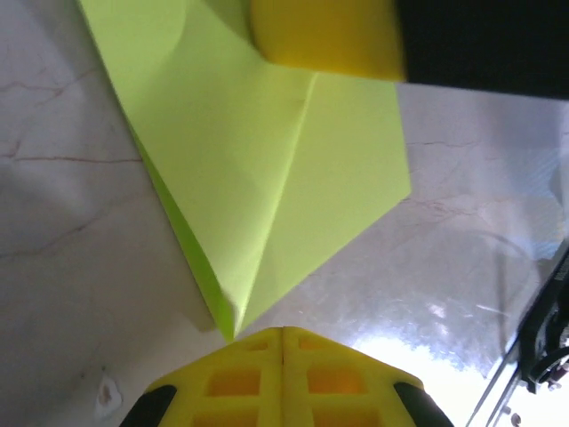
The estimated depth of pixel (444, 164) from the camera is 159 millimeters.
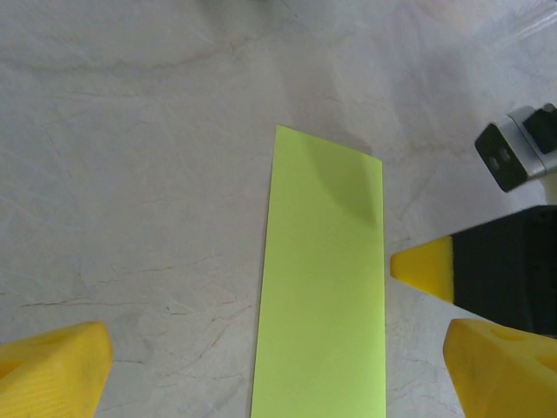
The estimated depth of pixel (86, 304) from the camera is 149 millimeters.
